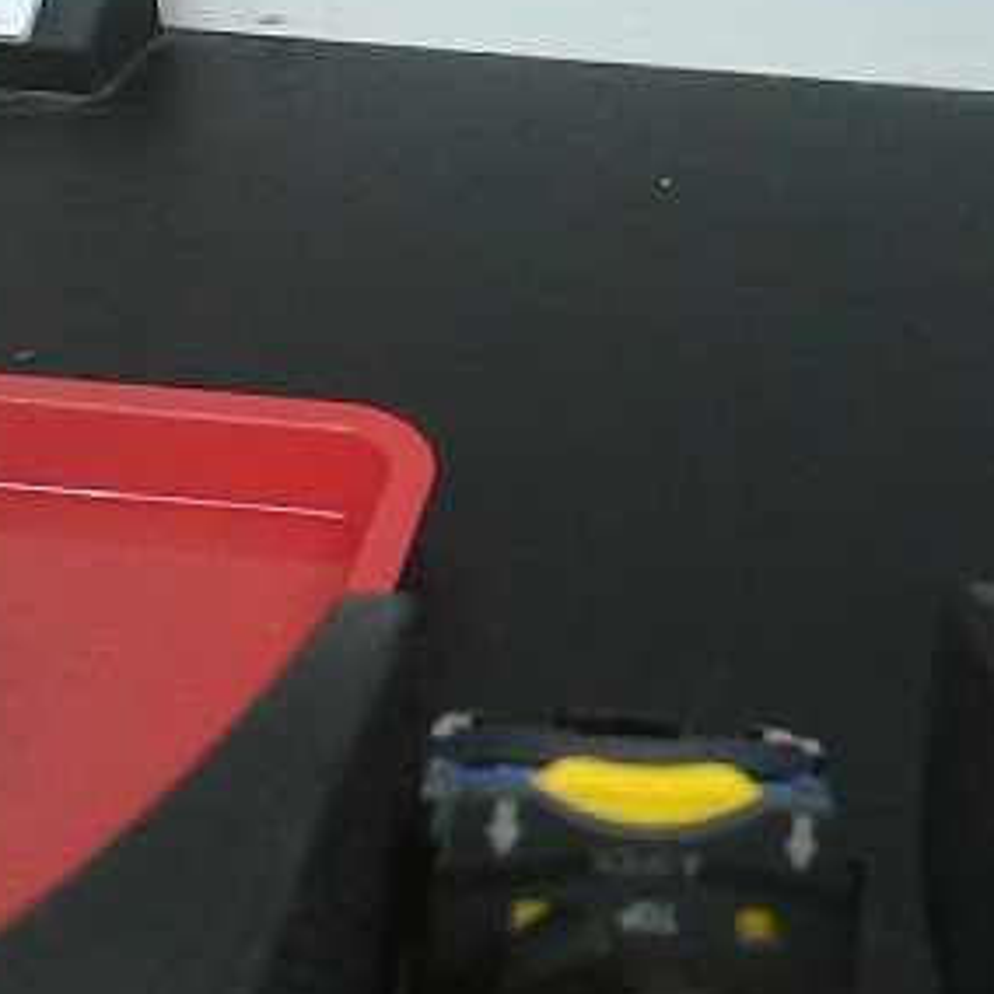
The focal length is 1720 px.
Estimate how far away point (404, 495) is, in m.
0.539
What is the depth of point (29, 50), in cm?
83.2
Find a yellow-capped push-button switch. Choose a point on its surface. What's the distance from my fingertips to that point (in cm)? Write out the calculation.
Where the fingertips would meet: pixel (676, 720), depth: about 12.0 cm
Yellow-capped push-button switch: pixel (635, 796), depth: about 10.7 cm
Forward = object depth - fingertip depth = 10.7 - 12.0 = -1.3 cm
Right of the fingertips: about -0.3 cm
Down from the fingertips: about 0.1 cm
Total distance = sqrt(forward^2 + right^2 + down^2) = sqrt((-1.3)^2 + (-0.3)^2 + 0.1^2) = 1.3 cm
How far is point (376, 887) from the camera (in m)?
0.101
